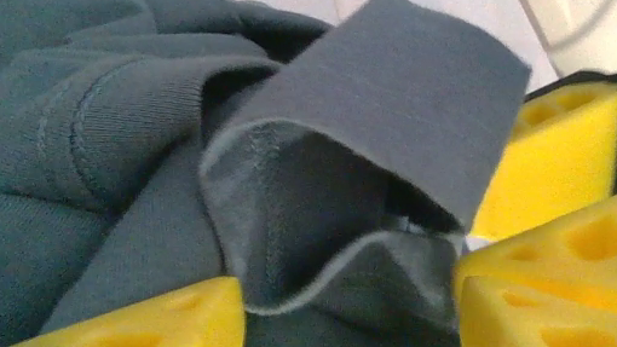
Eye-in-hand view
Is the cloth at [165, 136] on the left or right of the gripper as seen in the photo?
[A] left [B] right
[A]
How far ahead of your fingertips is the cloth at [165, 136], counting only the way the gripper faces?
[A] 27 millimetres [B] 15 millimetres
[B]
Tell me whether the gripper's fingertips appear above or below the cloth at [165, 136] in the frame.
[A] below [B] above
[A]
